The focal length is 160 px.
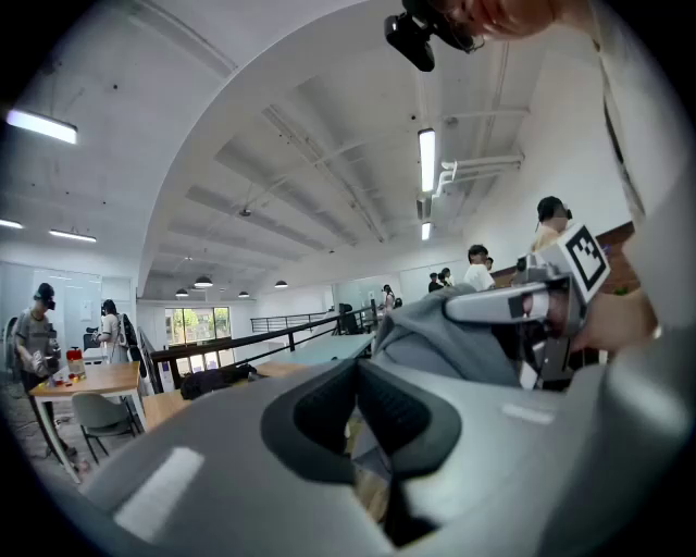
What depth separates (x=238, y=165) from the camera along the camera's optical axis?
2.036 metres

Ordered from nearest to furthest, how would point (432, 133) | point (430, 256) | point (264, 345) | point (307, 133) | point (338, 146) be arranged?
point (432, 133) < point (307, 133) < point (338, 146) < point (430, 256) < point (264, 345)

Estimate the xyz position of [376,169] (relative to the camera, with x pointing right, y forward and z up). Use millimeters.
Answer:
(477, 2591, 1923)

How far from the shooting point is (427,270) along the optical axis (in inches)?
209.37

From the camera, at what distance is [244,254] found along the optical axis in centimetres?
546.8

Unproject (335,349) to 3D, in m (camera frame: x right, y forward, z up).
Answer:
(-0.172, 1.858, -0.866)

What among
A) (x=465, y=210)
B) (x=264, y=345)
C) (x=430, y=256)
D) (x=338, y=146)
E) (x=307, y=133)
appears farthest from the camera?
(x=264, y=345)

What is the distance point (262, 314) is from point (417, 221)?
7.430 metres

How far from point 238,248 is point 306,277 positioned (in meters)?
2.761

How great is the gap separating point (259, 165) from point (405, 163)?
8.152 feet

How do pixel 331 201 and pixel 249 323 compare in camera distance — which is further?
pixel 249 323

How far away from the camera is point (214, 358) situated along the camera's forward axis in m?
6.449

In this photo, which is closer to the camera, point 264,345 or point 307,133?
point 307,133

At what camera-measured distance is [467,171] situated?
1795 mm

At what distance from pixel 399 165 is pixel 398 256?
346.0 centimetres

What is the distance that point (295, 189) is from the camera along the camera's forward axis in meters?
3.054

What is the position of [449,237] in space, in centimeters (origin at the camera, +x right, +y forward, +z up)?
(345.0, 510.1, 137.3)

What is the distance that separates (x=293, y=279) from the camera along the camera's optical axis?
6713mm

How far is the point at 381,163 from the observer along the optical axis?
246.3cm

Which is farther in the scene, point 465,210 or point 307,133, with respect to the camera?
point 465,210

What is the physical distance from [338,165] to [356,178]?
527 millimetres

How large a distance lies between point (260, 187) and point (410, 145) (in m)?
2.646

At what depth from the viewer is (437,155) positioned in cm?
168.1
